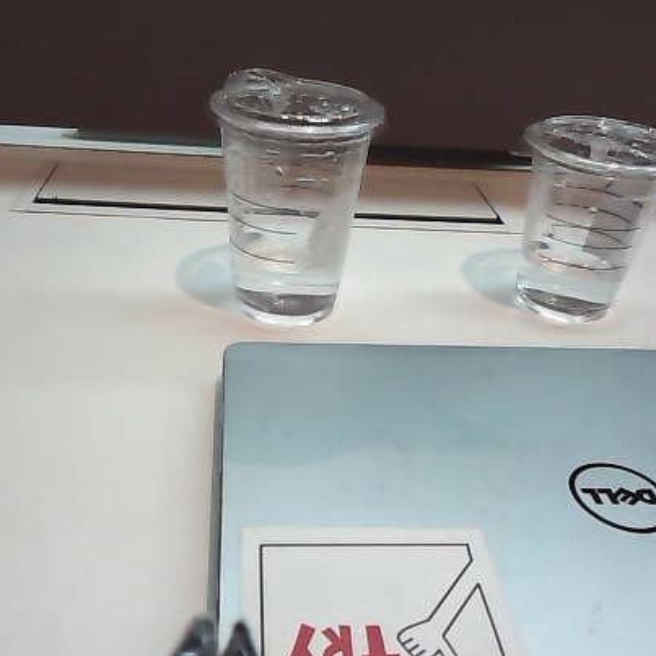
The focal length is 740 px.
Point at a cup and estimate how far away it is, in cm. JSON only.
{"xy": [297, 134], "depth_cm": 36.9}
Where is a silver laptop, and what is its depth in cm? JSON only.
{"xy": [625, 479], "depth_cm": 31.2}
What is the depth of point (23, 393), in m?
0.372
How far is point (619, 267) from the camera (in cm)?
45.5
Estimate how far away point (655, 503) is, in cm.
30.1
